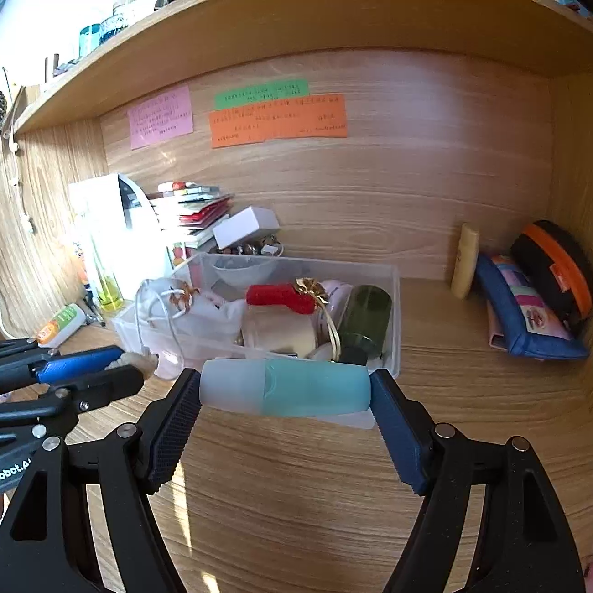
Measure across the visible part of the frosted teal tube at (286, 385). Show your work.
Actual size ≈ 2.5 cm
Opposite edges: (285, 417), (288, 356)
Size in the image = √((288 − 285)² + (417 − 356)²) = 61 px
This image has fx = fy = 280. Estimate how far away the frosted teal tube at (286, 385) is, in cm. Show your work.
Distance from the camera = focal length × actual size / size in the image = 280 × 2.5 / 61 = 11.5 cm
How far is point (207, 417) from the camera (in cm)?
23.7
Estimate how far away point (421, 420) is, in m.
0.078
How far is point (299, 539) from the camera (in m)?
0.139
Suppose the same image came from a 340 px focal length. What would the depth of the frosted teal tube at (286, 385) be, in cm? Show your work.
Distance from the camera = focal length × actual size / size in the image = 340 × 2.5 / 61 = 13.9 cm
